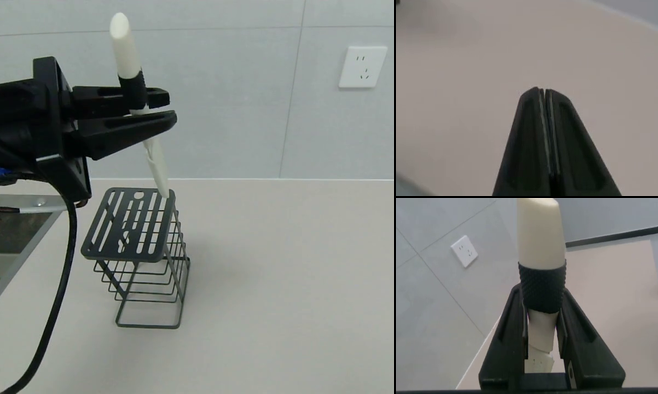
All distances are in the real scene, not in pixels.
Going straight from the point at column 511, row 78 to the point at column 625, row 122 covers 16 cm.
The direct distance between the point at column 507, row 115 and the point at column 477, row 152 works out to 7 cm.
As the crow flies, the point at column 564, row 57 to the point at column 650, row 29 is 22 cm.
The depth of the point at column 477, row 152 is 32 cm.
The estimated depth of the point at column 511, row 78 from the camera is 41 cm.
